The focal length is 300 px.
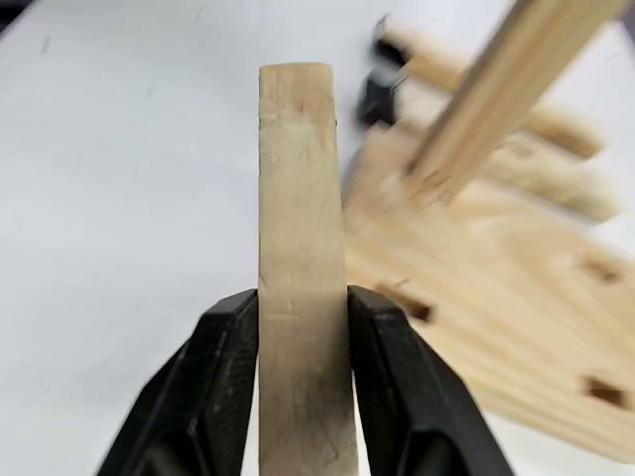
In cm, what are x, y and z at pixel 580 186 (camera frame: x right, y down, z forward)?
(21.6, -6.1, 24.4)

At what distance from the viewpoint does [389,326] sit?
68 mm

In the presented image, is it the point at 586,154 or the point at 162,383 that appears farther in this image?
the point at 586,154

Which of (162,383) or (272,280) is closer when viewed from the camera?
(162,383)

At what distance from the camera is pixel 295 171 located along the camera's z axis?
0.106m

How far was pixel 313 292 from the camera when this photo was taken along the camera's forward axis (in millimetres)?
92

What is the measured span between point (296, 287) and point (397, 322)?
3.5cm

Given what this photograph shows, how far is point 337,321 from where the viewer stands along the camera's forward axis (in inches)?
3.52

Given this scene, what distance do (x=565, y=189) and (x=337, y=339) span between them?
262 millimetres

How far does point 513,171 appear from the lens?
0.783 feet

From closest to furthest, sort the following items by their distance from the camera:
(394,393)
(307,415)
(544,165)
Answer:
(394,393) < (307,415) < (544,165)

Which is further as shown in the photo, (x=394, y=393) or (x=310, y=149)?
(x=310, y=149)

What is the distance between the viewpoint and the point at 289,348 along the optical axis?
0.087 meters

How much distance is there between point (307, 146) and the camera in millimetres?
108

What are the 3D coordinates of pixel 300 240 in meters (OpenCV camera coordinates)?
(-0.005, -0.007, 0.098)

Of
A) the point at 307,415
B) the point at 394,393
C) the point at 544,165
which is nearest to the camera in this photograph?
the point at 394,393

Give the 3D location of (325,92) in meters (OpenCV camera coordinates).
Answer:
(0.004, -0.064, 0.115)

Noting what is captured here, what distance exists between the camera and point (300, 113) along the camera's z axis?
11.2cm

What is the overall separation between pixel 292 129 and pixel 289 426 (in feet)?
0.320

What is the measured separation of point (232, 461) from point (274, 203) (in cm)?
7.4

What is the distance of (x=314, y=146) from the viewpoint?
0.356 feet

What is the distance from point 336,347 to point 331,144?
0.071 metres
